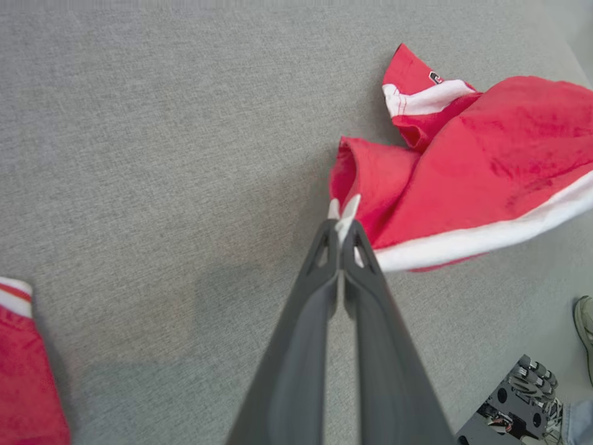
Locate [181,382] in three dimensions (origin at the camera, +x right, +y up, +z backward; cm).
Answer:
(-6.3, -8.9, -17.6)

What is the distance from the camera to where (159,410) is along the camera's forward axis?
0.562 ft

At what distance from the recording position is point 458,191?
0.612ft

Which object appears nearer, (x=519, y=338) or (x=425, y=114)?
(x=425, y=114)

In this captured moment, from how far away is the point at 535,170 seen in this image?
196 millimetres

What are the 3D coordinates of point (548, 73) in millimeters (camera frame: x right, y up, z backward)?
(374, 223, -395)

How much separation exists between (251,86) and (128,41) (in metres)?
0.084

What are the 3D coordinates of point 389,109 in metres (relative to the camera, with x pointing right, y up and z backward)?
(0.077, 0.093, -0.240)

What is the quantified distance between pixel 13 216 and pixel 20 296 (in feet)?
0.144

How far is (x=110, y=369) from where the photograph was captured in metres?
0.168

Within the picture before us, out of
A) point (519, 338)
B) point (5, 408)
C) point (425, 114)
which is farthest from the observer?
point (519, 338)

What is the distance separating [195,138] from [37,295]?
0.395ft

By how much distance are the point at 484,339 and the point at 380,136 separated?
0.685 feet

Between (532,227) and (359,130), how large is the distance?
0.146 m

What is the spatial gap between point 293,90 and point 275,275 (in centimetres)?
14.5

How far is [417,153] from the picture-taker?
19.9 cm

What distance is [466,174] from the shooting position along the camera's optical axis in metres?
0.194

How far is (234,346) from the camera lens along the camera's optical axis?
18.8cm

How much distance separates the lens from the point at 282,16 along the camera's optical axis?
256mm

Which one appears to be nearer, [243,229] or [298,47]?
[243,229]

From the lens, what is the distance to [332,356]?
203 millimetres

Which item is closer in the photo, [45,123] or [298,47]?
[45,123]

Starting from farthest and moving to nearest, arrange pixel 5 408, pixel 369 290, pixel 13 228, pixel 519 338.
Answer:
pixel 519 338 → pixel 13 228 → pixel 5 408 → pixel 369 290
